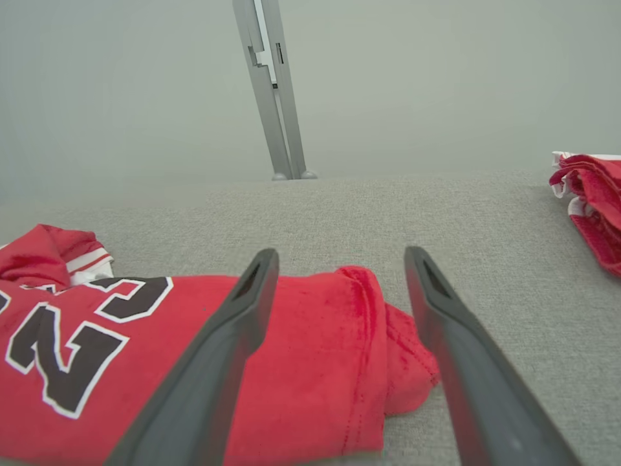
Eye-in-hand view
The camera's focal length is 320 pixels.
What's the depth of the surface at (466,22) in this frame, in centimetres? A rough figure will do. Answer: 51
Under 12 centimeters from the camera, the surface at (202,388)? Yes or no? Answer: yes
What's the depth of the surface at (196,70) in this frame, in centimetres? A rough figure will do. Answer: 64
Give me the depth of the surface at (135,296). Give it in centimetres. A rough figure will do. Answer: 20
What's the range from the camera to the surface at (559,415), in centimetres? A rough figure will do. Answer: 15
